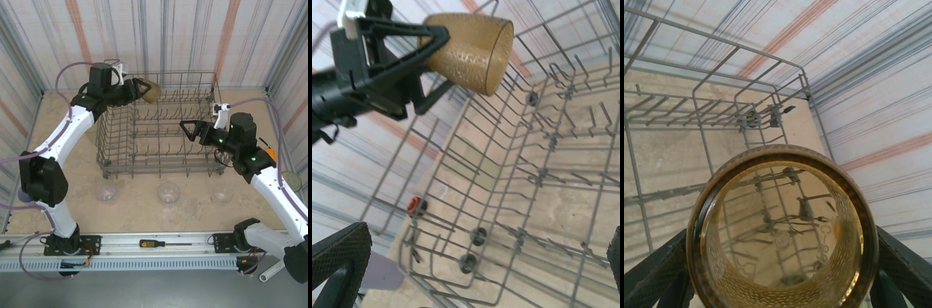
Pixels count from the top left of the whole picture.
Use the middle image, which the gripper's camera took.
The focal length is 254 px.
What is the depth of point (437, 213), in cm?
66.2
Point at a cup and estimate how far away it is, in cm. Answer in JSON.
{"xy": [476, 48], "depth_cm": 21.6}
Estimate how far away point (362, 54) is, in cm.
21.2
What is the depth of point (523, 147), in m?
0.559
